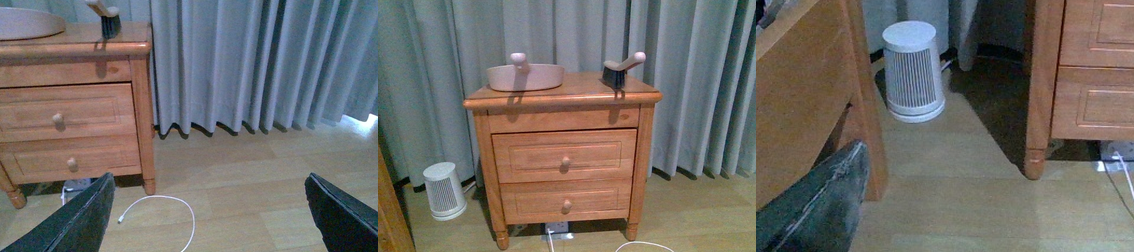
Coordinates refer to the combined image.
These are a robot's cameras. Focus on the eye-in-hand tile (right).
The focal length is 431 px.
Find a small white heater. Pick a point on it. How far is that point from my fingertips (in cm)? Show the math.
Where the fingertips would meet: pixel (1037, 159), depth ≈ 10.2 cm
Small white heater: pixel (914, 72), depth ≈ 88.7 cm
Forward = object depth - fingertip depth = 88.7 - 10.2 = 78.5 cm
Right of the fingertips ≈ -18.4 cm
Down from the fingertips ≈ -1.3 cm
Total distance = √(forward² + right² + down²) = √(78.5² + (-18.4)² + (-1.3)²) = 80.6 cm
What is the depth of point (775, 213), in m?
0.076
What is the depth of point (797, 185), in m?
0.082
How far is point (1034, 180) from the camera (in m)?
0.805
